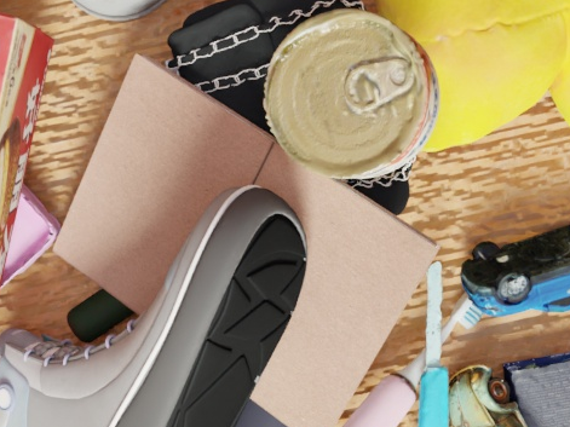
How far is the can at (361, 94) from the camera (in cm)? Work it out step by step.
Endpoints: (264, 93), (437, 93)
Actual span ≈ 9.0 cm
Span in pixels = 437 - 264 = 173 px
Focal length ≈ 1110 px
Depth = focal length * actual span / span in pixels = 1110 * 9.0 / 173 = 57.7 cm
